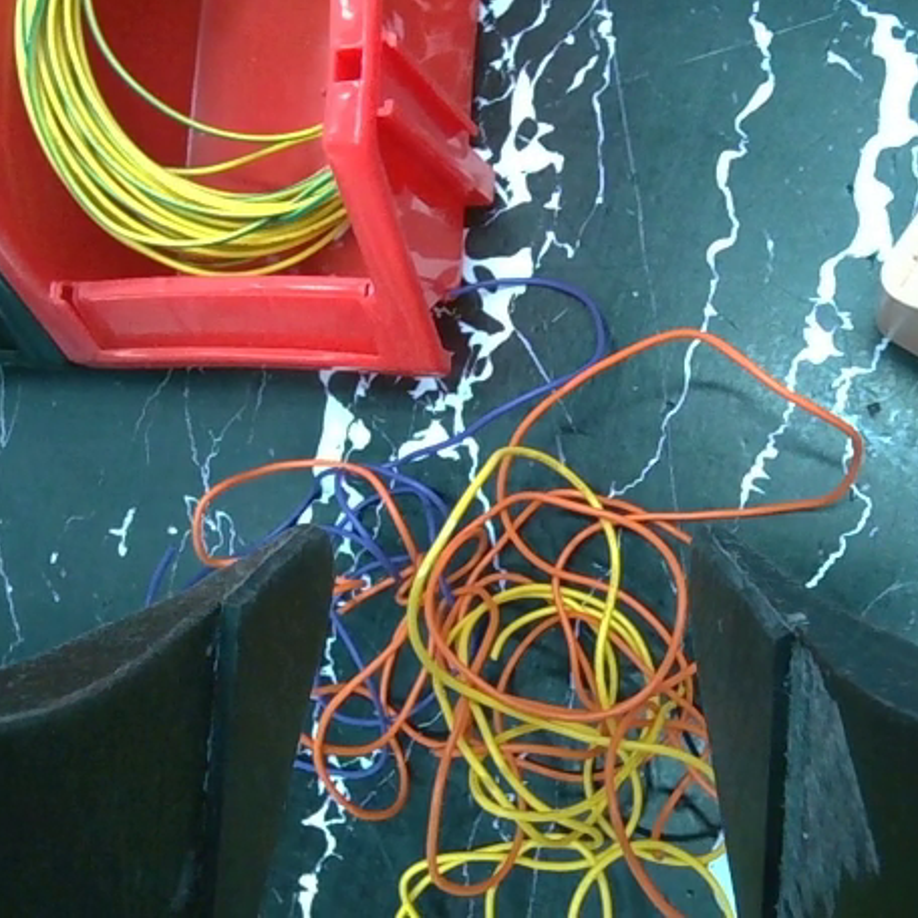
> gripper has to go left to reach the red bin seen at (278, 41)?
Yes
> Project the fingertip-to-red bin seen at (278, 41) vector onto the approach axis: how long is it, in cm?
19.1 centimeters
